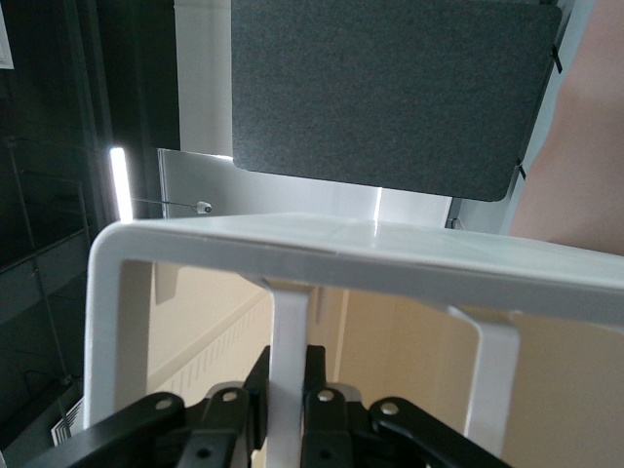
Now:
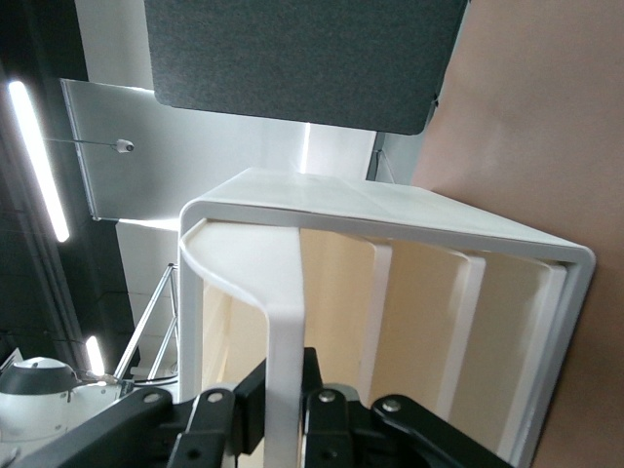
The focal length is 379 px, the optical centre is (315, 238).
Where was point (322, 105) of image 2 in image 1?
[394, 170]
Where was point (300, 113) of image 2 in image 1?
[372, 177]
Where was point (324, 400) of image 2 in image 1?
on the gripper
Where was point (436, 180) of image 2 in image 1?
[547, 230]
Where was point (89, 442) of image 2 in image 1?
on the gripper
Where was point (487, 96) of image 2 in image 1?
out of view
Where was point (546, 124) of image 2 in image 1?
out of view
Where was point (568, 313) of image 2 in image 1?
out of view
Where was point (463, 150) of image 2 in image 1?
[596, 183]
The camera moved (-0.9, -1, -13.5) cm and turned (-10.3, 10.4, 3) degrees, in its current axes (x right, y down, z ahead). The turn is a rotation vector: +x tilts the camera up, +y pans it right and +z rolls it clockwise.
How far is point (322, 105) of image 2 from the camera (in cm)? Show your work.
Same point in image 1: (394, 170)
Lens distortion: small
Without the rotation = (394, 170) rotated by (10.3, -10.4, -3) degrees = (321, 96)
Disparity in y = 96 − 105 = -9 px, too small to triangulate
Depth by eye ≈ 266.2 cm
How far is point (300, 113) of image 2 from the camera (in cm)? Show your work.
Same point in image 1: (372, 177)
Lens distortion: small
Without the rotation = (372, 177) rotated by (10.3, -10.4, -3) degrees = (298, 104)
Disparity in y = 104 − 113 = -9 px, too small to triangulate
Depth by eye ≈ 269.6 cm
